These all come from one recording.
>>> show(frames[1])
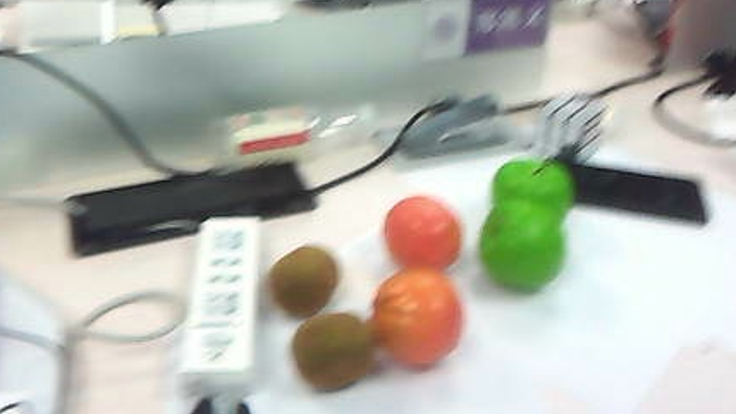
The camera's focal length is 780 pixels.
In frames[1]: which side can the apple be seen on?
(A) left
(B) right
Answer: (B)
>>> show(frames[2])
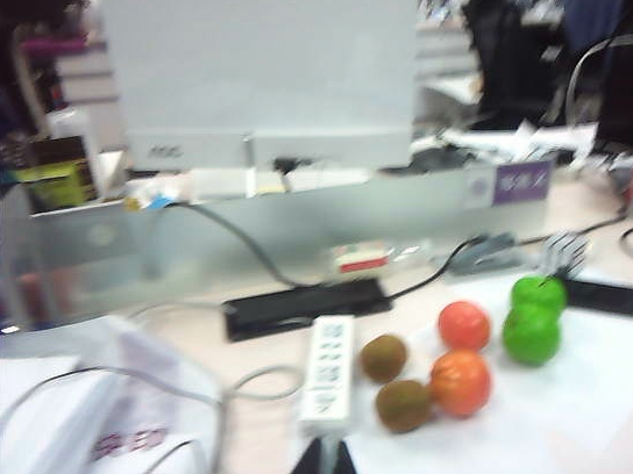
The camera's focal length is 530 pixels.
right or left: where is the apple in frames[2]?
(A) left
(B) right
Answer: (B)
